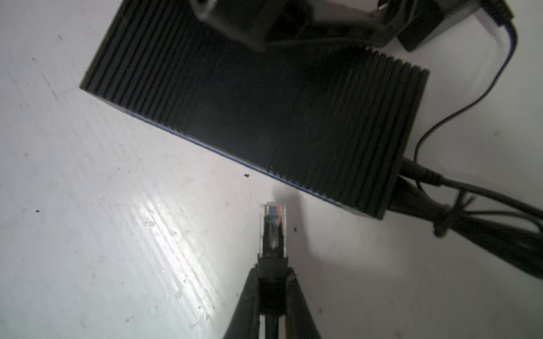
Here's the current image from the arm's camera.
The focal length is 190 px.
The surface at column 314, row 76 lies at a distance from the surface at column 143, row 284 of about 130 mm.
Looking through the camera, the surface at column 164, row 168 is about 107 mm away.
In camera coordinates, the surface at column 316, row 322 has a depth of 102 mm.
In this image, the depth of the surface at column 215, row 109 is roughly 87 mm.
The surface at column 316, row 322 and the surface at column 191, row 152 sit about 107 mm from each other.
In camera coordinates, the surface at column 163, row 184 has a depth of 107 mm.
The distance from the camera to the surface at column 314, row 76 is 88 mm.
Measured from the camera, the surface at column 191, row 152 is 108 mm away.
